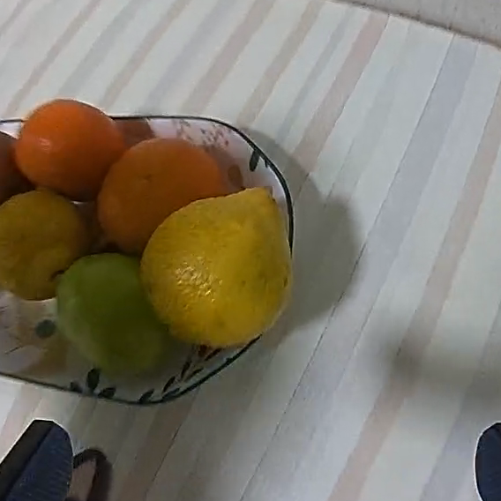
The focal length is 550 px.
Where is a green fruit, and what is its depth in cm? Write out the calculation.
Location: (110, 316)
Endpoints: (80, 260), (140, 379)
Span in pixels = √((140 - 80)² + (379 - 260)²) = 133 px
Physical span ≈ 6.2 cm
Distance from the camera = focal length · physical span / span in pixels = 550 · 6.2 / 133 = 25.6 cm
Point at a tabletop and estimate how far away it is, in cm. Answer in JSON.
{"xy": [452, 296], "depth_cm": 26.8}
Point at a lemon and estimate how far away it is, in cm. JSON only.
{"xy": [219, 267], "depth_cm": 20.8}
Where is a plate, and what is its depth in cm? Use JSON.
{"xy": [267, 173], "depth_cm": 27.5}
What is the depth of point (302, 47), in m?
0.336
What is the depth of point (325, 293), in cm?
28.0
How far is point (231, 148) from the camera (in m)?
0.288
